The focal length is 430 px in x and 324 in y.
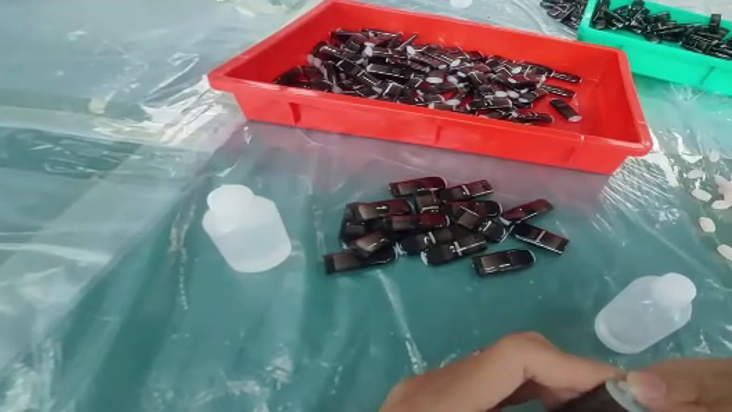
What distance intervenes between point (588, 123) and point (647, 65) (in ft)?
0.527

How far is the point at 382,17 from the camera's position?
50.0 cm

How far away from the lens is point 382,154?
15.44 inches

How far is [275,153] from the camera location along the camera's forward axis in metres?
0.397

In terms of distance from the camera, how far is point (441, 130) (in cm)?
36.8

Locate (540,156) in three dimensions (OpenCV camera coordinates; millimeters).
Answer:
(145, -52, 353)

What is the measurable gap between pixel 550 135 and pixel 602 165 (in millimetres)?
64

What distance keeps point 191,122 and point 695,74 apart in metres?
0.551

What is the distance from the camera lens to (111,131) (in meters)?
0.414

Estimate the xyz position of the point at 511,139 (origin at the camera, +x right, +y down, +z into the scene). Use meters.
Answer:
(0.118, -0.072, 0.350)

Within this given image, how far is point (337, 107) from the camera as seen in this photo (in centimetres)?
38.9

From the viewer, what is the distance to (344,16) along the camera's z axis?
19.47 inches

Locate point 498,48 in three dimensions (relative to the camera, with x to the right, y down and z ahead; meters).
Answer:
(0.152, -0.255, 0.484)

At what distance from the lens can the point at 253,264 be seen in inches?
12.27

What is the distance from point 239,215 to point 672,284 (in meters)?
0.236

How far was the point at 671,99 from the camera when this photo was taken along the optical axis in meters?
0.430
